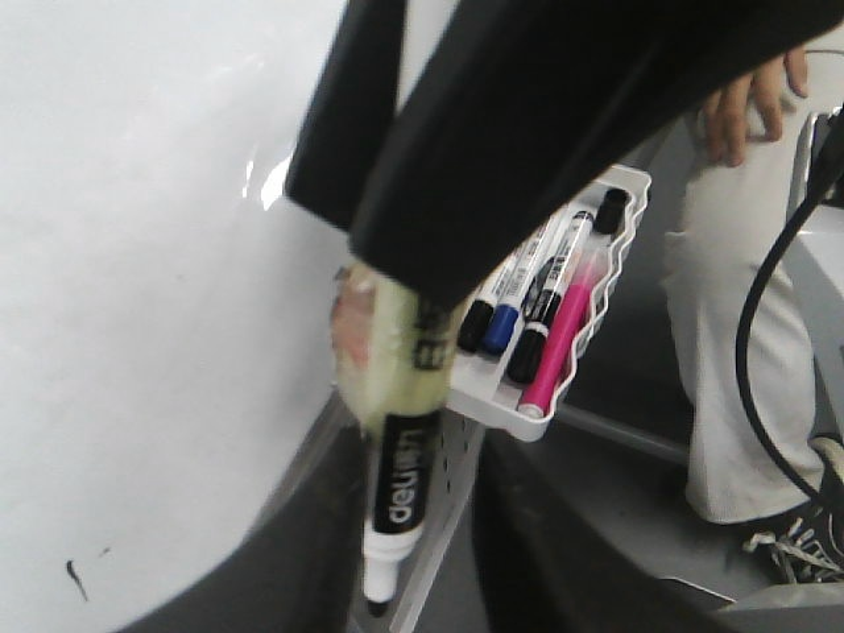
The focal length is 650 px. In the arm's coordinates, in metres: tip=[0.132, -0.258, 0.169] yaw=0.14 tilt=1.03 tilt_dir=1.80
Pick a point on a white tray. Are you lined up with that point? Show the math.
White tray: at (629, 198)
Spot straight below the gripper: (421, 481)
Gap right in the image ≈ 0.133 m
Gap up in the image ≈ 0.331 m
Image right, in the arm's axes = (cos(yaw), sin(yaw)) = (cos(0.14), sin(0.14)) = (0.990, 0.140)
Image up, in the arm's axes = (-sin(yaw), cos(yaw)) = (-0.140, 0.990)
Move = gap right * image right + gap up * image up = 0.133 * (0.990, 0.140) + 0.331 * (-0.140, 0.990) = (0.085, 0.346) m
New position = tip + move = (0.132, -0.258) + (0.085, 0.346) = (0.217, 0.088) m
Distance to move = sqrt(0.085^2 + 0.346^2) = 0.356 m
Lined up (within 0.02 m)? 0.356 >= 0.02, so no
